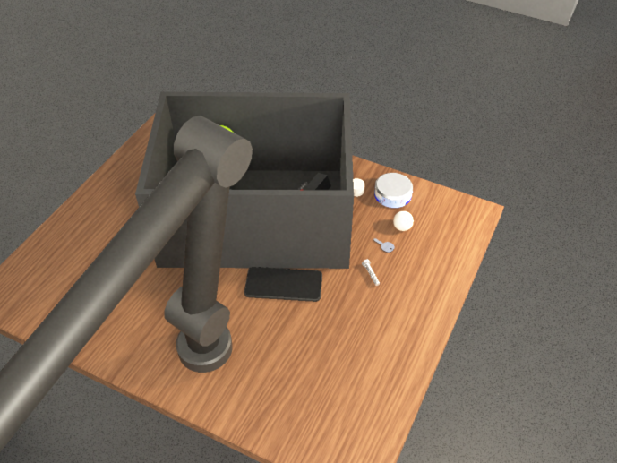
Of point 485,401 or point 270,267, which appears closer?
point 270,267

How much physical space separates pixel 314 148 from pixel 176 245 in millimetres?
396

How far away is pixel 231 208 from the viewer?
1.25 metres

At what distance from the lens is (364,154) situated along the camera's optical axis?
9.179 feet

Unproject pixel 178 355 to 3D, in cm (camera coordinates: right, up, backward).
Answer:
(-23.9, -22.7, -123.1)

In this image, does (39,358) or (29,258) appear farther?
(29,258)

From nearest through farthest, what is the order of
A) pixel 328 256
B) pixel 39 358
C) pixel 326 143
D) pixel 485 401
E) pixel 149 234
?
1. pixel 39 358
2. pixel 149 234
3. pixel 328 256
4. pixel 326 143
5. pixel 485 401

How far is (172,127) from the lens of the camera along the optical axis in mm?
1475

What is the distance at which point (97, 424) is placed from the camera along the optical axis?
2.03 meters

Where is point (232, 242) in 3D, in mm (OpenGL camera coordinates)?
(-151, -21, -1327)

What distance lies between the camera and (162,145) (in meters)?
1.38

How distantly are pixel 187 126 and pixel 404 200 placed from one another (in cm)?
65.2

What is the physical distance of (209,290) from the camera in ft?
3.64

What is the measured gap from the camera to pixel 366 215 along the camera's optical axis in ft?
4.87

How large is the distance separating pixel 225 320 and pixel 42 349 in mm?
409

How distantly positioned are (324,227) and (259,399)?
1.133 feet

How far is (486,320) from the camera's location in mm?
2258
